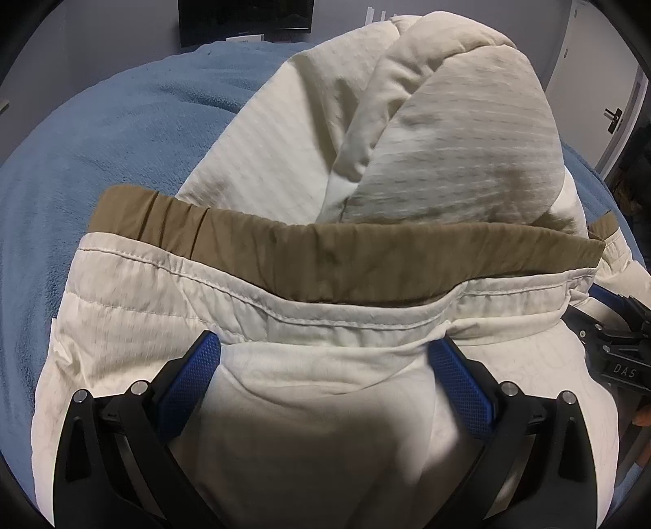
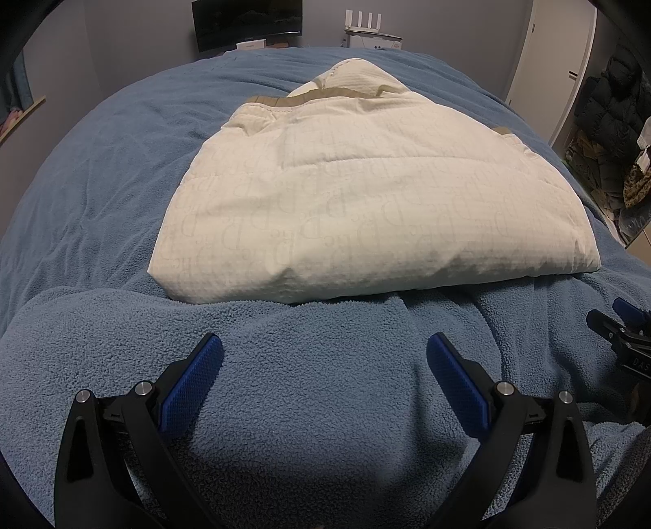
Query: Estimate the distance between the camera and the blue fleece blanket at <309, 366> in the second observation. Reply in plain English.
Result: As far as I can tell, the blue fleece blanket at <309, 366> in the second observation is 4.5 inches from the camera.
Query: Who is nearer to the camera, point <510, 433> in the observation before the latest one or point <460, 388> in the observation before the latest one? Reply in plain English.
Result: When point <510, 433> in the observation before the latest one and point <460, 388> in the observation before the latest one are compared by distance to the camera, the closer is point <510, 433> in the observation before the latest one.
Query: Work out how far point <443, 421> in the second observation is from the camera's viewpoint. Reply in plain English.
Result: Measured from the camera, point <443, 421> in the second observation is 3.9 inches away.
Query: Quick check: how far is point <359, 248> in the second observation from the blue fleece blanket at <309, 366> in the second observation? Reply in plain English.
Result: Straight-line distance, point <359, 248> in the second observation to the blue fleece blanket at <309, 366> in the second observation: 2.6 inches.
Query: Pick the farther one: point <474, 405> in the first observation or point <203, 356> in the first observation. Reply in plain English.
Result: Comparing point <474, 405> in the first observation with point <203, 356> in the first observation, the object at greater depth is point <203, 356> in the first observation.
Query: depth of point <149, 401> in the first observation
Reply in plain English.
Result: The z-distance from the camera to point <149, 401> in the first observation is 2.3 inches.
